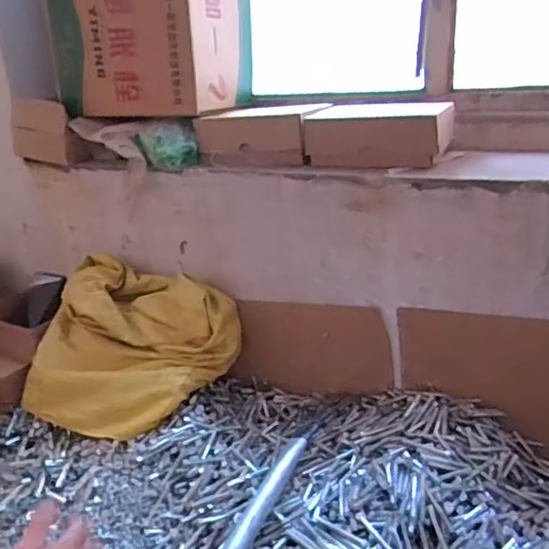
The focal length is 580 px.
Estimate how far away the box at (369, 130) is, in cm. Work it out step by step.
Edge pixels: (302, 134), (453, 134)
Physical span ≈ 21.3 cm
Span in the image = 453 − 302 = 151 px
Depth = focal length × physical span / span in the image = 580 × 21.3 / 151 = 81.8 cm
